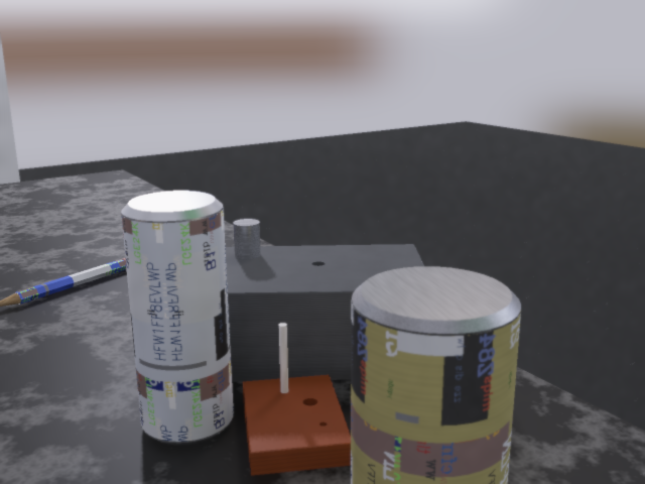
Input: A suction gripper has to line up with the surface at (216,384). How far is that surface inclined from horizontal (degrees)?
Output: Roughly 90°
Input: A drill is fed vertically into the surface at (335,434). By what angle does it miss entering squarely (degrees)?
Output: Roughly 0°
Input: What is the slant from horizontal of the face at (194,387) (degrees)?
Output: Roughly 90°
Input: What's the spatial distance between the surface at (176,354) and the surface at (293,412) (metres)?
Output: Roughly 0.076 m
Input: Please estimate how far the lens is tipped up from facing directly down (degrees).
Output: Roughly 73°
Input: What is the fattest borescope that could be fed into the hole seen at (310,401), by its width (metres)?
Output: Roughly 0.009 m
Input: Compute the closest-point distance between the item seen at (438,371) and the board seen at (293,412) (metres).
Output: Roughly 0.009 m
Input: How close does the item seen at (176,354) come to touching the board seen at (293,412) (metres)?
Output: Roughly 0.007 m
